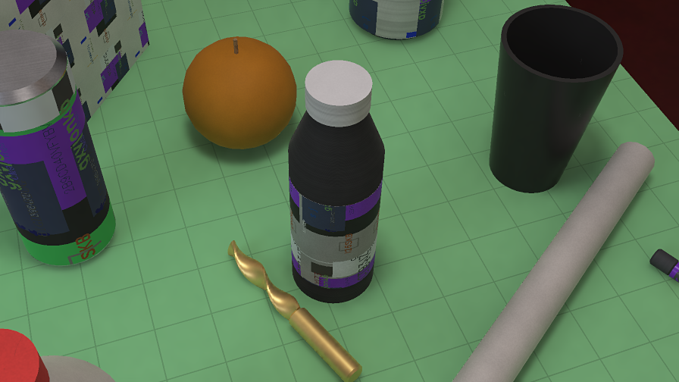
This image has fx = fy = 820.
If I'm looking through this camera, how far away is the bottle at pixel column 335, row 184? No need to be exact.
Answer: 38 cm
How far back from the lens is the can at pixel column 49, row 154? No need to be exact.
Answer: 40 cm
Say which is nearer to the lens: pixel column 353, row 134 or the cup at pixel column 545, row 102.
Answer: Pixel column 353, row 134
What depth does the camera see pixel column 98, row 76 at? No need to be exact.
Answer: 54 cm
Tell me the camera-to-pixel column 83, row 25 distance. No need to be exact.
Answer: 51 cm
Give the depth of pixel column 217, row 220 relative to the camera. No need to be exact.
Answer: 49 cm
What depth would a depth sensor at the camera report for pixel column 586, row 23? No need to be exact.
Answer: 47 cm
